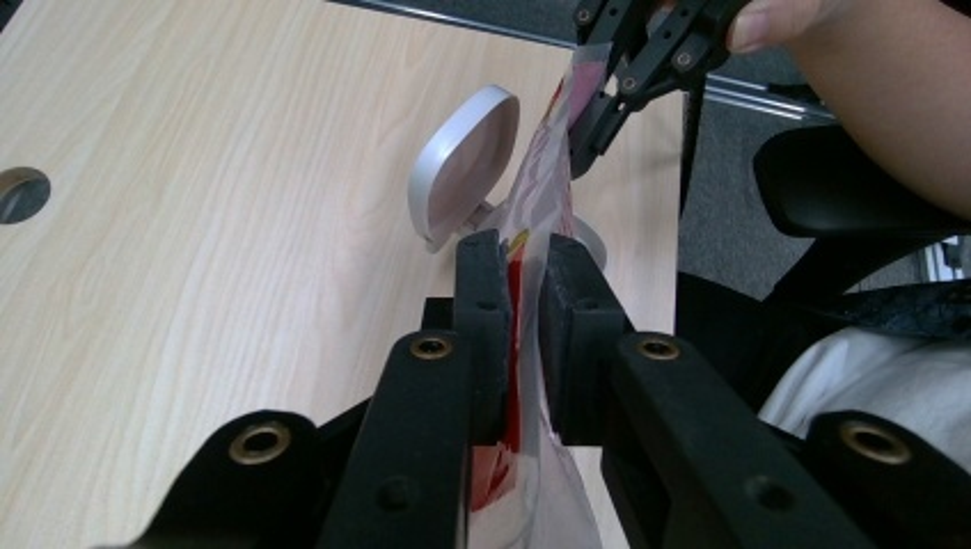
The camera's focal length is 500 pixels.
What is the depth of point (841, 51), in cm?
30.1
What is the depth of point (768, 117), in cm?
124.6
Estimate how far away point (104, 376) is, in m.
0.335
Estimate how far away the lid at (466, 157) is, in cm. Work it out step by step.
Actual span ~ 7.6 cm
Opposite edges: (412, 226), (513, 99)
Span in the image = sqrt((513 - 412)**2 + (226 - 99)**2) = 162 px
Depth = focal length * actual span / span in the image = 500 * 7.6 / 162 = 23.5 cm
